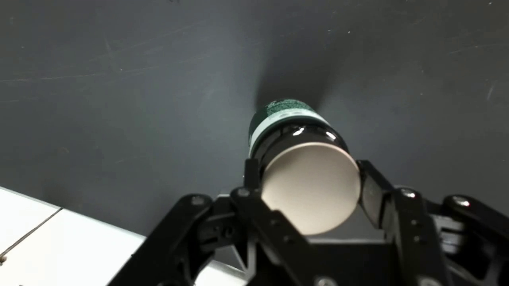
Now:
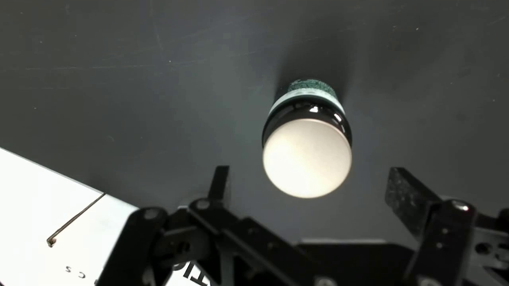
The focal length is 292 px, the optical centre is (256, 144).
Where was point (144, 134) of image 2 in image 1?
[100, 144]
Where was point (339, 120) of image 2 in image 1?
moved
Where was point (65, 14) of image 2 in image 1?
[10, 26]
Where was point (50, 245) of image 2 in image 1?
[0, 264]
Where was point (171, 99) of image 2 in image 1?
[126, 107]
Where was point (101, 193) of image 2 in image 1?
[58, 208]
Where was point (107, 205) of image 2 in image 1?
[65, 220]
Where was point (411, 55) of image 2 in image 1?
[349, 56]
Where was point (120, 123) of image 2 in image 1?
[74, 134]
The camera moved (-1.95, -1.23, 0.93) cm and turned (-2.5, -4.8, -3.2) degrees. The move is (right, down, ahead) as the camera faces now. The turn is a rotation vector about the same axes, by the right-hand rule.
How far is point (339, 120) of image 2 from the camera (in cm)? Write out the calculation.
In image 1: it moved, so can't triangulate
Depth by eye ≈ 18.4 cm
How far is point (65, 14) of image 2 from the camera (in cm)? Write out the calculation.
In image 1: (10, 26)
Lens distortion: small
Without the rotation = (10, 26) rotated by (2.5, 4.8, 3.2) degrees = (52, 6)
Parallax in x = 52 - 65 = -13 px
Pixels from centre = 52 - 256 = -204 px
Depth = (focal length * move right - pixels from centre * move ahead) / parallax = (292 * (-1.95) - (-204) * 0.93) / (-13) = (-569.4 - (-189.72)) / (-13) = -379.68 / (-13) = 29.2 cm
